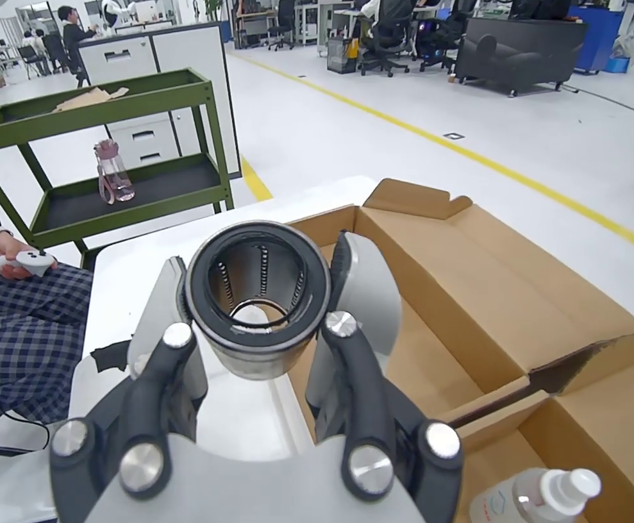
Operator: Between point 360,148 and point 495,370, what's closest to the camera?
Robot: Point 495,370 is closer.
Operator: In this picture, how far from the camera is point 54,373?
Robot: Maybe 1.6 ft.
Operator: Guess how far point 427,54 is from the lens.
Robot: 13.3 ft, roughly.
Operator: In this picture, how far from the camera is point 257,70?
Robot: Depth: 14.8 ft.
Operator: Estimate the distance between the camera and point 356,45.
Robot: 13.0 ft, roughly.
